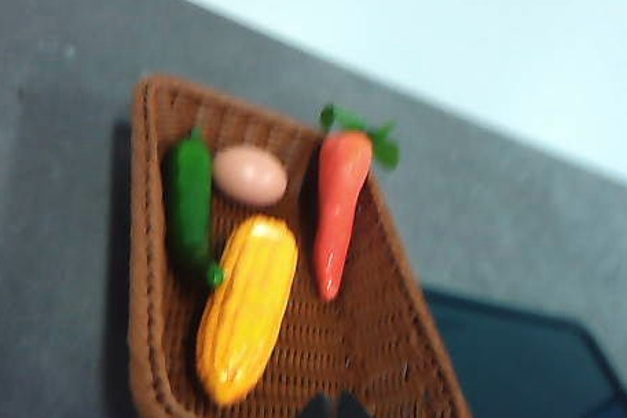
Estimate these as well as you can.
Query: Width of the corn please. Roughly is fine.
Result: 42 millimeters
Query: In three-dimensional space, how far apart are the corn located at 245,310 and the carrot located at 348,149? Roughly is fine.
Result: 191 millimeters
